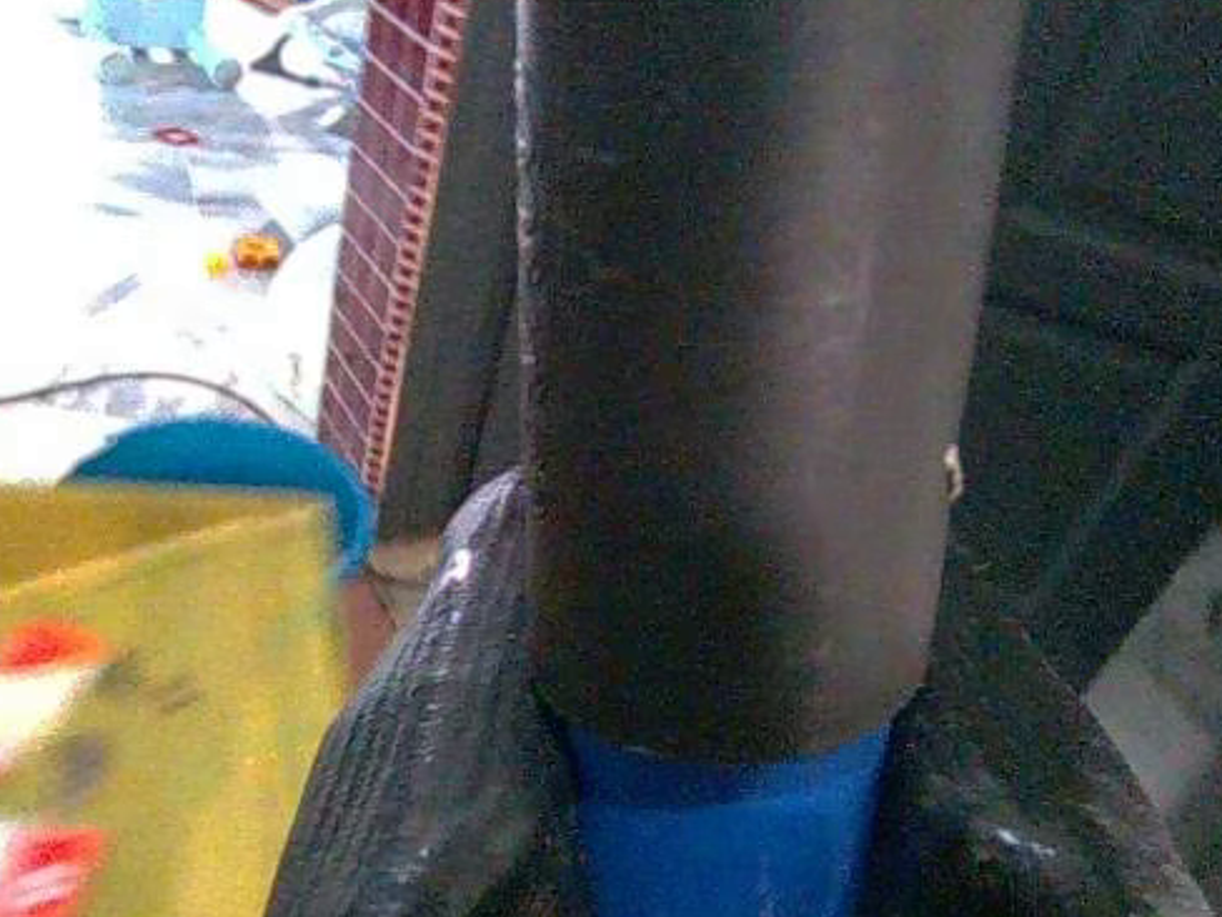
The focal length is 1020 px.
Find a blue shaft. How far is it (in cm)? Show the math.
Location: (729, 873)
Opposite edges: (592, 885), (862, 885)
Apparent size = 862 - 592 = 270 px
Actual size ≈ 1.7 cm
Distance from the camera = focal length * actual size / apparent size = 1020 * 1.7 / 270 = 6.4 cm
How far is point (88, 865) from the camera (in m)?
0.47
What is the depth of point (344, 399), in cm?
116.8
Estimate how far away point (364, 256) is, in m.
1.07
